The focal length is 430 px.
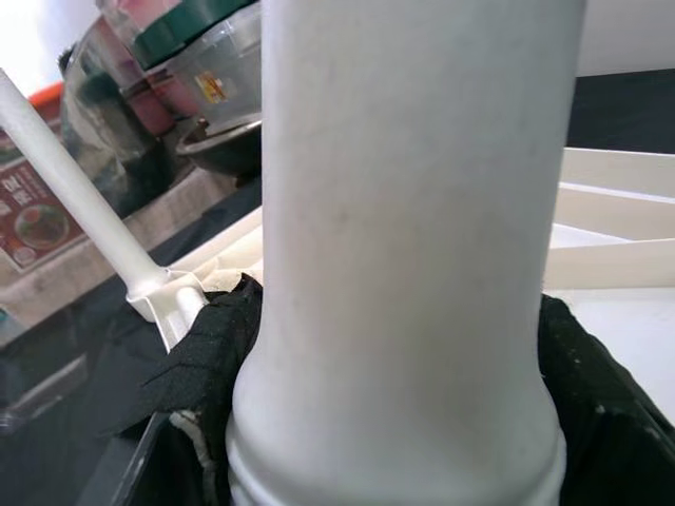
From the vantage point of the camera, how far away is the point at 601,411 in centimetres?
6.0

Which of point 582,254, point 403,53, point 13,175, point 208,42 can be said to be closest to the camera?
point 403,53

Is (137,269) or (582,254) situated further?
(137,269)

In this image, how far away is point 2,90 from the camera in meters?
0.345

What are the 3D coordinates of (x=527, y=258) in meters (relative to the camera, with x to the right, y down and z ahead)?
(0.026, 0.001, 0.060)

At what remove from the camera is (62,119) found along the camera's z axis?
82.6 centimetres

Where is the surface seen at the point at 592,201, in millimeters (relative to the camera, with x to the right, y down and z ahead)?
(171, -35, 296)

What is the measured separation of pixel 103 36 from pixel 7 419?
31.33 inches

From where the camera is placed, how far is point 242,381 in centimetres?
6.7

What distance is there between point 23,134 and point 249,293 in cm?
39.4

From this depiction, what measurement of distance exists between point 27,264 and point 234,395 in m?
1.002

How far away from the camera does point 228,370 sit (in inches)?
2.75

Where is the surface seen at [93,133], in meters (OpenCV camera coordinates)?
(-0.501, -0.238, 0.860)

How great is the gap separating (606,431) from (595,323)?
207 mm

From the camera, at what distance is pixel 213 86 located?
0.732 m

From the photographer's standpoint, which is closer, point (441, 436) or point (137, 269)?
point (441, 436)

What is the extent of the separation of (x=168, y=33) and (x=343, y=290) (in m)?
0.740

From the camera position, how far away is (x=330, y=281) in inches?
2.32

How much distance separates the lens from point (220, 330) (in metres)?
0.076

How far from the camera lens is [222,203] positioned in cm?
68.1

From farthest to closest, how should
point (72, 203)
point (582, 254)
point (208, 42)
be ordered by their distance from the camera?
1. point (208, 42)
2. point (72, 203)
3. point (582, 254)

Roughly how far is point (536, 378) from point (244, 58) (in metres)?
0.664
